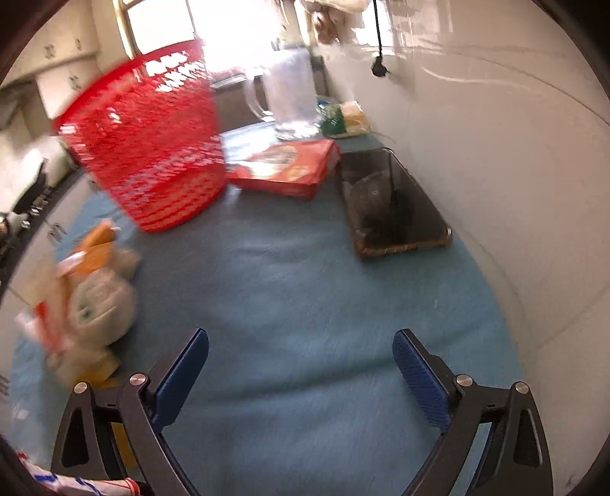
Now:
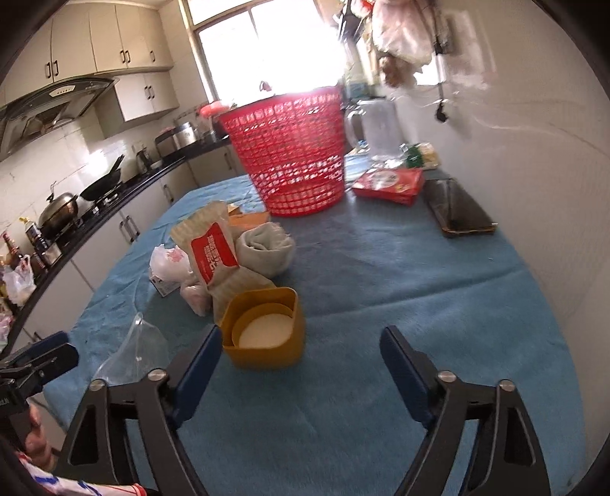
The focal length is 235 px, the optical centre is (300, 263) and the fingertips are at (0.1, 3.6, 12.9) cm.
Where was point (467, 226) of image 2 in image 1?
[402, 235]
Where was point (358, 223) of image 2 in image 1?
[227, 239]
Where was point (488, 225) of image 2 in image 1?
[439, 233]
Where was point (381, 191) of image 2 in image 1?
[267, 181]
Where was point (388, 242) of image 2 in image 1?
[261, 276]
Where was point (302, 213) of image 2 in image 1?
[167, 226]
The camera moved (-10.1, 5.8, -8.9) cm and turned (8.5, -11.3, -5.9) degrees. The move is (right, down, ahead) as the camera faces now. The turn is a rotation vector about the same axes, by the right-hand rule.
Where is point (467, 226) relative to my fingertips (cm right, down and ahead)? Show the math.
In image 1: (402, 235)
Lens distortion: too large to triangulate
Depth by eye ≈ 23.3 cm
Right of the camera ≈ 20.6 cm
Down from the camera ≈ -4.6 cm
From the fingertips = (right, down, depth) - fingertips = (20.6, -4.6, 23.3) - (0.1, 3.6, 12.9) = (20.5, -8.2, 10.4) cm
Between the fingers? no
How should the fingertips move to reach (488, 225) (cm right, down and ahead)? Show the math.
In image 1: (439, 233)
Lens distortion: too large to triangulate
Depth by eye ≈ 22.0 cm
Right of the camera ≈ 23.4 cm
Down from the camera ≈ -4.8 cm
From the fingertips = (right, down, depth) - fingertips = (23.4, -4.8, 22.0) - (0.1, 3.6, 12.9) = (23.3, -8.4, 9.1) cm
Between the fingers? no
